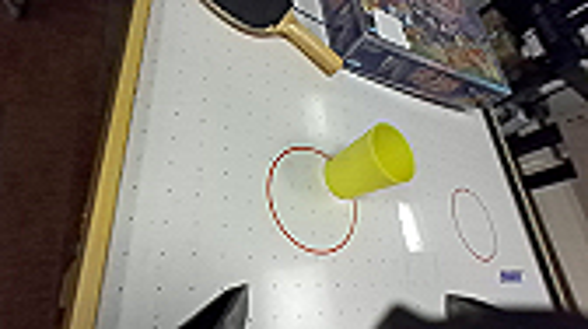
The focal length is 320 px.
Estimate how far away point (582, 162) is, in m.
1.712
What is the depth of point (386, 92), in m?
0.526
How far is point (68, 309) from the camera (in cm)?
21.5
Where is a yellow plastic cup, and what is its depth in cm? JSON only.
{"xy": [372, 166], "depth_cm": 31.5}
